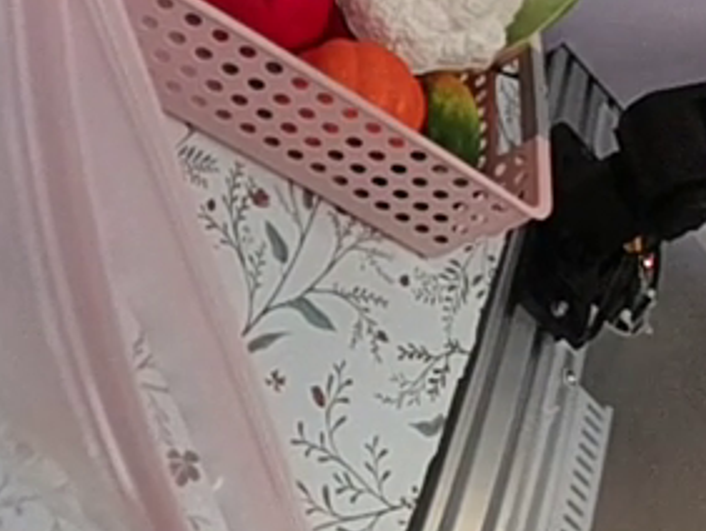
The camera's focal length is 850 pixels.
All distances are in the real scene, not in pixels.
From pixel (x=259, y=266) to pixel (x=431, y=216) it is 4 inches.
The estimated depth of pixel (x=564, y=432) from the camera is 21 inches.
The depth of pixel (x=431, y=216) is 18 inches.
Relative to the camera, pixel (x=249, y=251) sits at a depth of 17 inches.
